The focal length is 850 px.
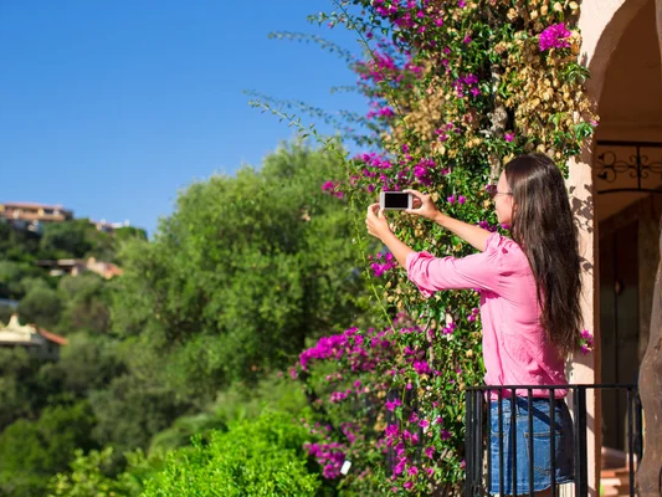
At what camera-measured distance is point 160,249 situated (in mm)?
14356

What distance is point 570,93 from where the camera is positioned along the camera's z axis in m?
4.39

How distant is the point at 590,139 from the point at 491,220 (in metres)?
0.66

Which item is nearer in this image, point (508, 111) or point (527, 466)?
point (527, 466)

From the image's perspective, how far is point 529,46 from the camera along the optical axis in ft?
14.7

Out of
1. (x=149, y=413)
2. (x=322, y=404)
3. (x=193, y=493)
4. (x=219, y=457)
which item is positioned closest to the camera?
(x=193, y=493)

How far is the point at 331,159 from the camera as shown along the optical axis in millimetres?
13228

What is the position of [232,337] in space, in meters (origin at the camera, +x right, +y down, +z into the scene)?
(-1.41, 1.28, 12.25)

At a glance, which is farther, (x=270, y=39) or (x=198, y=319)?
(x=198, y=319)

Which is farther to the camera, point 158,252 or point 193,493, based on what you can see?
point 158,252

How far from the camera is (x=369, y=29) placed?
17.2ft

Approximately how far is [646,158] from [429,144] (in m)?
1.98

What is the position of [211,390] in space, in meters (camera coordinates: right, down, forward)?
(-1.96, 2.34, 14.02)

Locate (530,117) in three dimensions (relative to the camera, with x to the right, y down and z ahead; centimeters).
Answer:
(105, -69, 451)

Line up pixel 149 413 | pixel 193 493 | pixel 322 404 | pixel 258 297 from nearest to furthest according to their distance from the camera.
pixel 193 493 → pixel 322 404 → pixel 258 297 → pixel 149 413

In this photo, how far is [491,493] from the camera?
9.77 ft

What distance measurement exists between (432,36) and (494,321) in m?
2.51

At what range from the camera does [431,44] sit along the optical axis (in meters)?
4.90

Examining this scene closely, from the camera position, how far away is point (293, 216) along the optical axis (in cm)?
1320

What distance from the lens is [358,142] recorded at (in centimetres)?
778

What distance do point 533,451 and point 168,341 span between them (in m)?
11.8

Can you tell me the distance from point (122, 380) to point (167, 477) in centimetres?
3890

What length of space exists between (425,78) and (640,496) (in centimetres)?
302
